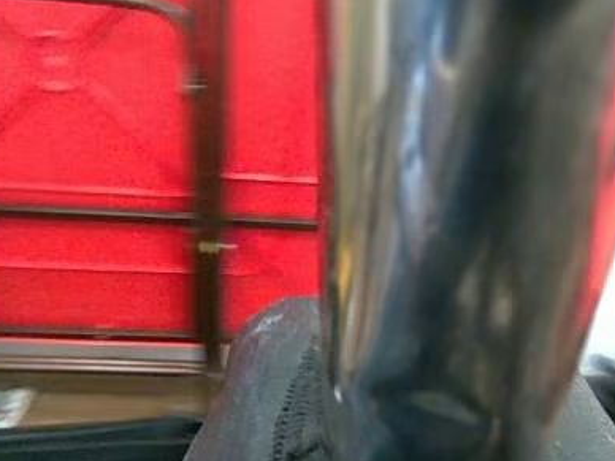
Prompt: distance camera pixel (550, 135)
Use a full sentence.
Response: Pixel (550, 135) sits 5.2 centimeters from the camera.

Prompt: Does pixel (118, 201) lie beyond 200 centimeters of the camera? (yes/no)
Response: No.

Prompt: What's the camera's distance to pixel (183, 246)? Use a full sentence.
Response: From the lens, pixel (183, 246) is about 89.8 centimeters away.

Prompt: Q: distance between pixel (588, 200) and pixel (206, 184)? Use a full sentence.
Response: The distance of pixel (588, 200) from pixel (206, 184) is about 75.9 centimeters.

